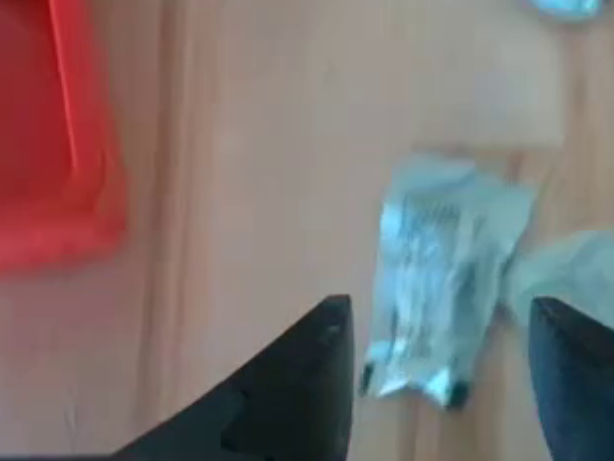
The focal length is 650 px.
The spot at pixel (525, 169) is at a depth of 0.152m.
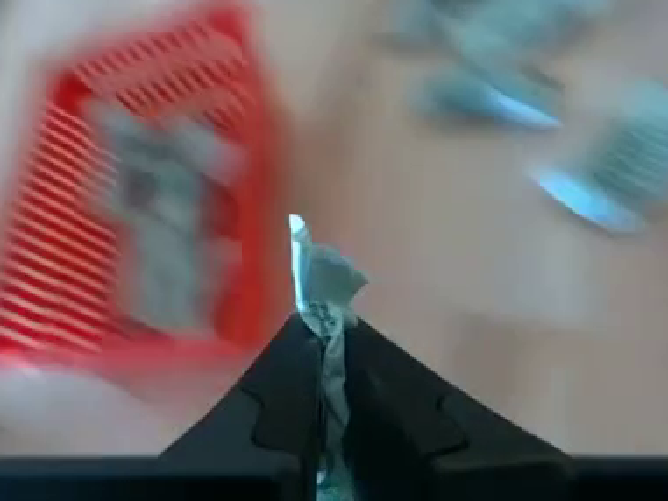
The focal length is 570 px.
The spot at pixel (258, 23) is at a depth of 0.297m.
